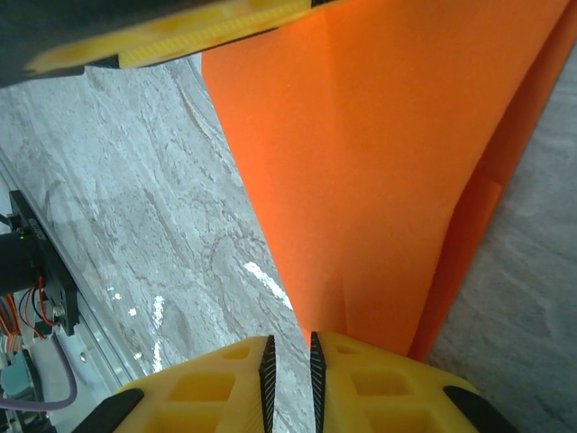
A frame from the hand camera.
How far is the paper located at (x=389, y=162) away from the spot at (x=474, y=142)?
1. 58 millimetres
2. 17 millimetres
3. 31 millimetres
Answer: 2. 17 millimetres
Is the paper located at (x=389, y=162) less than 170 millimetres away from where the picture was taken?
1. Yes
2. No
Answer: 1. Yes
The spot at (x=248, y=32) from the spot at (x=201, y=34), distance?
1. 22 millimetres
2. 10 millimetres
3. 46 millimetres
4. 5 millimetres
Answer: 1. 22 millimetres
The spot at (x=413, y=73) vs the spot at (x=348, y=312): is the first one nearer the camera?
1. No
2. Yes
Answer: 2. Yes
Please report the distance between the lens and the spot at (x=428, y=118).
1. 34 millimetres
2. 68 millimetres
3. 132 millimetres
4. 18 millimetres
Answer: 2. 68 millimetres
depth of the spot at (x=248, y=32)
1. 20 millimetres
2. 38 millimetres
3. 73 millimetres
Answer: 3. 73 millimetres
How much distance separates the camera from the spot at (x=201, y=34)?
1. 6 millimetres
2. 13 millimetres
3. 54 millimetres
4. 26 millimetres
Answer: 3. 54 millimetres
